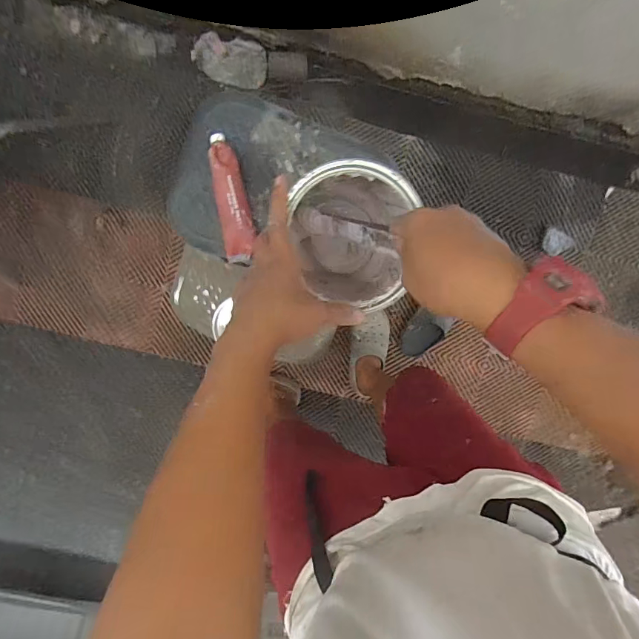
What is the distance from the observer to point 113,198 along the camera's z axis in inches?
46.54

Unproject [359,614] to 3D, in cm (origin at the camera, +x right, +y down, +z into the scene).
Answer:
(3.0, 22.1, 31.4)

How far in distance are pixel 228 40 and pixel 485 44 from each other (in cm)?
72.8

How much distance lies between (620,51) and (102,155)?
1.410 meters

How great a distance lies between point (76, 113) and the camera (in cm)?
115.0

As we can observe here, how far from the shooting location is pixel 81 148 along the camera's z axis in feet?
3.813

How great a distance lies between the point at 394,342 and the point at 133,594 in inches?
43.46

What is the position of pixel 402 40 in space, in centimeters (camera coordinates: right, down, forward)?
(23.0, -77.5, 116.6)

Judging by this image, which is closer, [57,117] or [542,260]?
[542,260]

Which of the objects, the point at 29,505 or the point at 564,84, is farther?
the point at 29,505

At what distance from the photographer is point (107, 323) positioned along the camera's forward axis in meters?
1.249

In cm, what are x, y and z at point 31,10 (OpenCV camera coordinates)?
(-86.0, -92.2, 125.4)

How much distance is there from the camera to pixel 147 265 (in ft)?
3.985

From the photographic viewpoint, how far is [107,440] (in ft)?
4.336

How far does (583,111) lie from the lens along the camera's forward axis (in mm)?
1247

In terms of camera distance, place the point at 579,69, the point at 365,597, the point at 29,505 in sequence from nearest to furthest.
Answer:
1. the point at 365,597
2. the point at 579,69
3. the point at 29,505

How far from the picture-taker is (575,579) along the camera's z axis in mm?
336

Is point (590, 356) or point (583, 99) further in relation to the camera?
point (583, 99)

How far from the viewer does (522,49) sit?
3.694ft

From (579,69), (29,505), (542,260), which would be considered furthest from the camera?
(29,505)

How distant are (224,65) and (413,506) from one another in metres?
1.322

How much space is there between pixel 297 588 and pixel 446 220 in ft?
1.417

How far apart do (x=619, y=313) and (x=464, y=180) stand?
63.2cm
